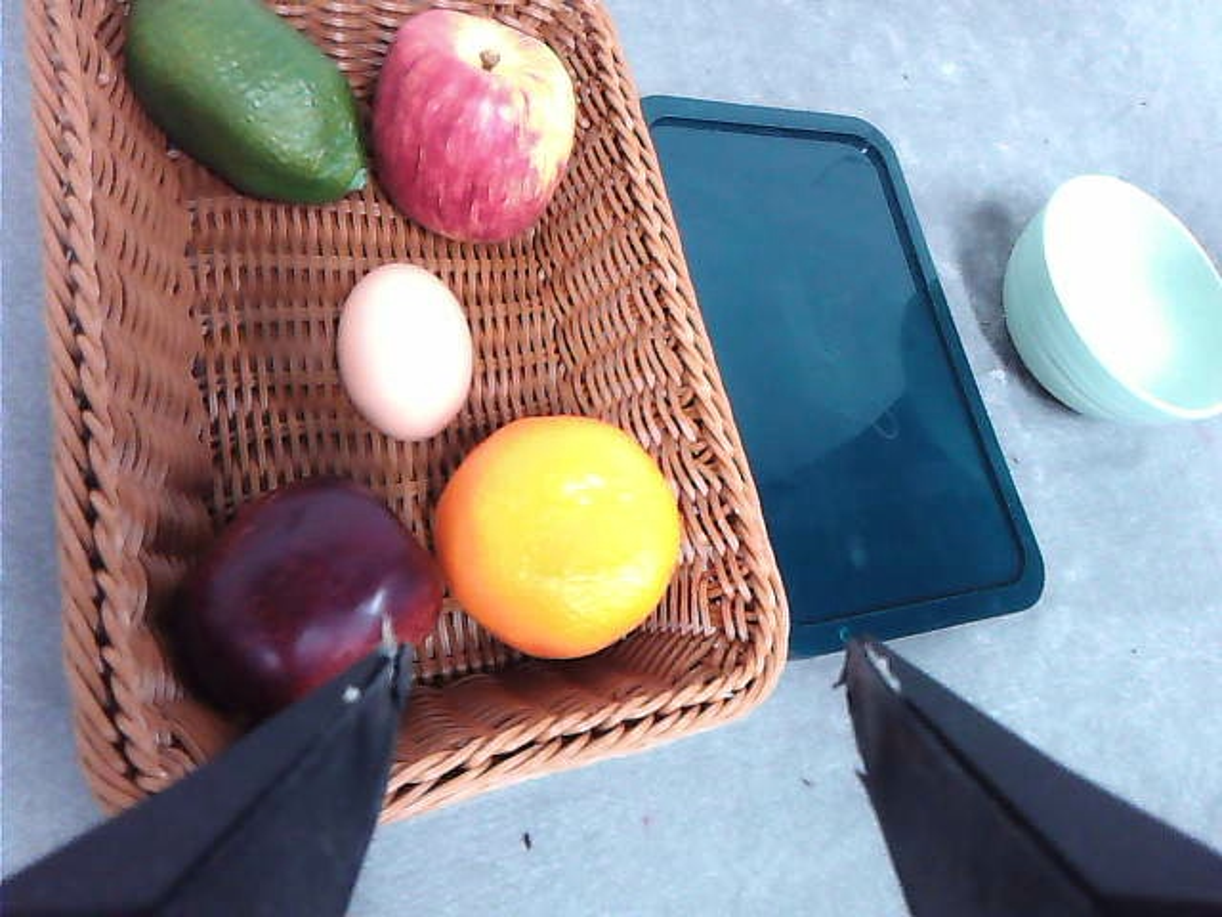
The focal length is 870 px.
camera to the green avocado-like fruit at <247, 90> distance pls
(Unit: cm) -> 27.6 cm.
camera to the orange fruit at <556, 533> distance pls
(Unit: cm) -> 25.3 cm.
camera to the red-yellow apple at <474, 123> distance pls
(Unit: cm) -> 28.6 cm.
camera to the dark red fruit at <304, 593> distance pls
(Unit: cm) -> 22.0 cm.
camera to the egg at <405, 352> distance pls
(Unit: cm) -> 27.8 cm.
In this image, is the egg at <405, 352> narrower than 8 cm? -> Yes.
